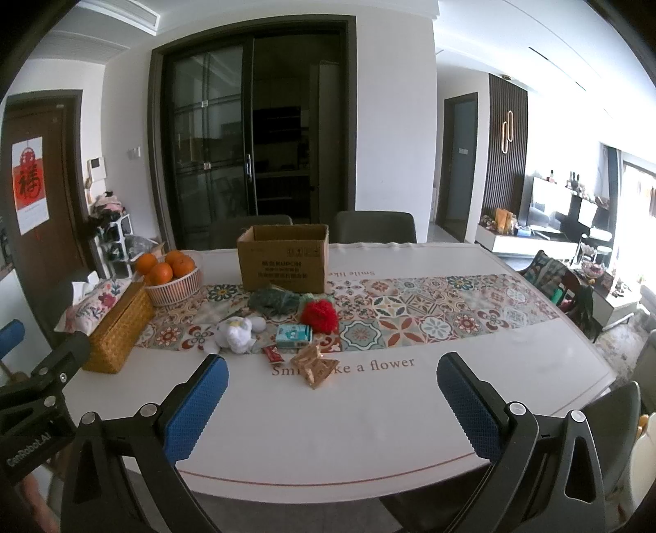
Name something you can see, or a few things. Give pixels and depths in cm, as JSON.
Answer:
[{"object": "tabletop", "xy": [369, 417], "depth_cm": 36.6}, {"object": "plush", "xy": [237, 334], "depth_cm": 46.1}, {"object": "box", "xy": [283, 258], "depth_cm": 64.2}]

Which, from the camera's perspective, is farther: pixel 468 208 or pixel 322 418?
pixel 468 208

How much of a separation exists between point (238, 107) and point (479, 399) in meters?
2.02

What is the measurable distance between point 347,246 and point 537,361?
0.78 metres

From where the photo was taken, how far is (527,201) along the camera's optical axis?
8.222ft

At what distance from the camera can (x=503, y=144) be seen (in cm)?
213.3

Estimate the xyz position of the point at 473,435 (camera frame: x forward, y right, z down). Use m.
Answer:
(0.069, 0.052, 0.056)

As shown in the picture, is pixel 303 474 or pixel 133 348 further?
pixel 133 348

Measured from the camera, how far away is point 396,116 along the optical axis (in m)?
1.45

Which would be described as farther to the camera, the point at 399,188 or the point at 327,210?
the point at 327,210

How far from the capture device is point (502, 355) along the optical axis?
46.2 cm

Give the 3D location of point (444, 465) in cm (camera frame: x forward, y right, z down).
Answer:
(27.5, 16.7, 27.3)

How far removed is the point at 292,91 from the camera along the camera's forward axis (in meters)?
1.49

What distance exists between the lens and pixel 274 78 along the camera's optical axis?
140.4 centimetres

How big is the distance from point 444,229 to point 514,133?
196.7cm

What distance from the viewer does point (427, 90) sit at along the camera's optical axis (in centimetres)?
134.6

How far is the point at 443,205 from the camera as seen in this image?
363.5 centimetres

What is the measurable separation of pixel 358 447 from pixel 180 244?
2.16 metres
